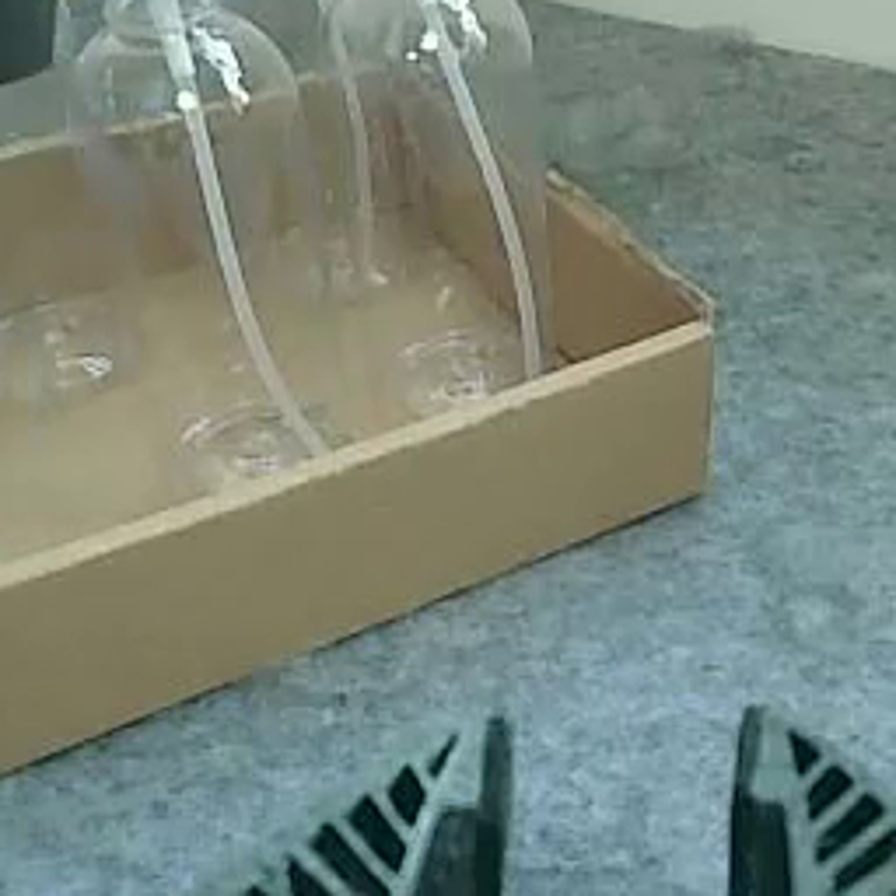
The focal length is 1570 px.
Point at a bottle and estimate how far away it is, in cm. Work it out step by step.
Position in the image: (428, 26)
Endpoints: (338, 42), (518, 13)
Apparent span = √((518 − 338)² + (42 − 13)²) = 182 px
Real span ≈ 3.4 cm
Depth = focal length × real span / apparent span = 1570 × 3.4 / 182 = 29.3 cm
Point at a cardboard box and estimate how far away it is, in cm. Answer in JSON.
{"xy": [117, 593], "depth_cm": 25.5}
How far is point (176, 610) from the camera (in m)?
0.264
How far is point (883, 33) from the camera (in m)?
0.472
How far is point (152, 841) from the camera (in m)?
0.254
